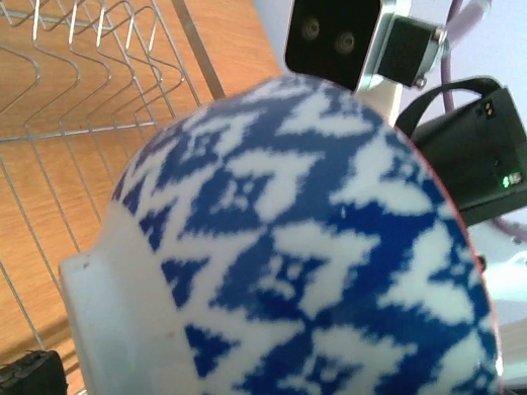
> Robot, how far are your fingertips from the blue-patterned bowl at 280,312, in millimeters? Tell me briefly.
The distance separating the blue-patterned bowl at 280,312 from the fingertips is 45 mm.
